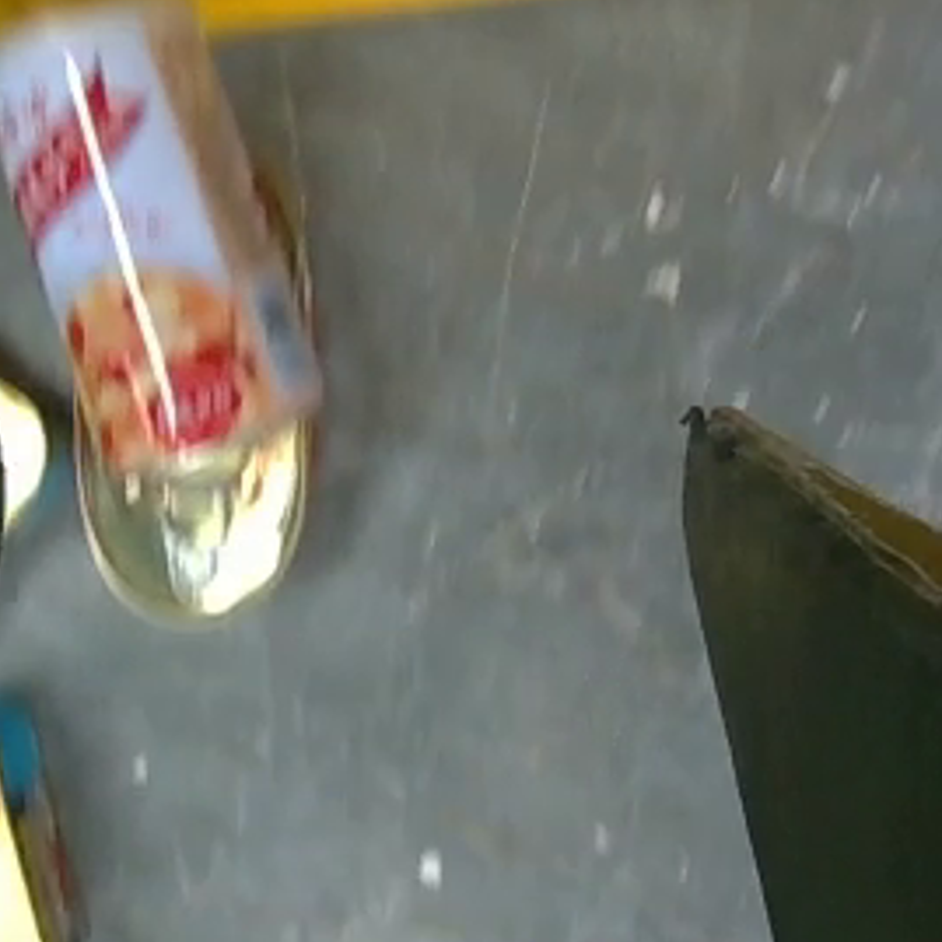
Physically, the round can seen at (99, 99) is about 5 in in length.
